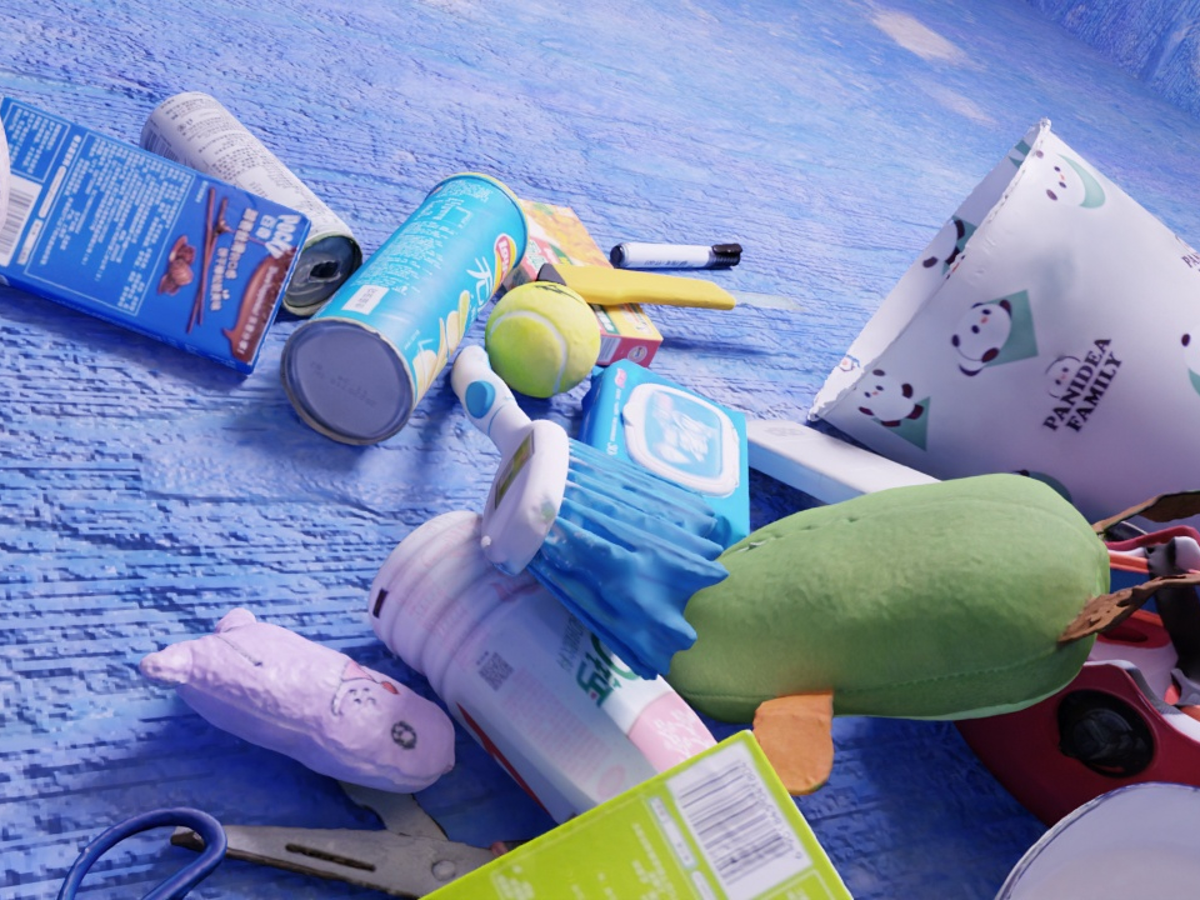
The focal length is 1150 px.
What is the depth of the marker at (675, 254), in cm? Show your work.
Edges: (609, 255), (740, 255)
True size parallel to the image plane ≈ 9.9 cm
Size in the image = 740 − 609 = 131 px
Distance from the camera = focal length × true size / size in the image = 1150 × 9.9 / 131 = 86.9 cm
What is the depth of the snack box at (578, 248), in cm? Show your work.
Edges: (523, 199), (649, 365)
True size parallel to the image plane ≈ 13.8 cm
Size in the image = √((649 − 523)² + (365 − 199)²) = 208 px
Distance from the camera = focal length × true size / size in the image = 1150 × 13.8 / 208 = 76.3 cm
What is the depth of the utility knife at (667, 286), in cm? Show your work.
Edges: (536, 276), (799, 309)
True size parallel to the image plane ≈ 17.4 cm
Size in the image = √((799 − 536)² + (309 − 276)²) = 265 px
Distance from the camera = focal length × true size / size in the image = 1150 × 17.4 / 265 = 75.5 cm
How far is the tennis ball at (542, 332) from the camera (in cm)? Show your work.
Edges: (542, 280), (542, 398)
True size parallel to the image plane ≈ 6.7 cm
Size in the image = 398 − 280 = 118 px
Distance from the camera = focal length × true size / size in the image = 1150 × 6.7 / 118 = 65.3 cm
